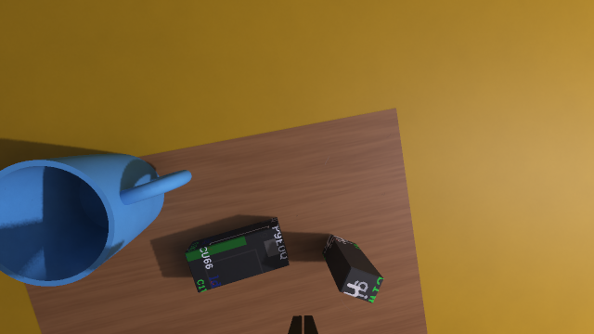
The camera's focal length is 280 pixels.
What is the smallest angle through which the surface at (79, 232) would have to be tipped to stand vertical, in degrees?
2
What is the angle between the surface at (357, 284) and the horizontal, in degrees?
0
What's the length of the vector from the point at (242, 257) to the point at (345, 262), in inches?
3.4
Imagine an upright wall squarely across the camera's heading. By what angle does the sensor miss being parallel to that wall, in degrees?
81
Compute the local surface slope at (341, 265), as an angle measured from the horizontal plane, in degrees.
90
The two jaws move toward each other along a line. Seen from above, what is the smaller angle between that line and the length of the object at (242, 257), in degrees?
14
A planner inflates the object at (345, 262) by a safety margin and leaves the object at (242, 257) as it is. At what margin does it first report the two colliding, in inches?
1.3
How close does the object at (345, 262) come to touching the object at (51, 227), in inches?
5.2
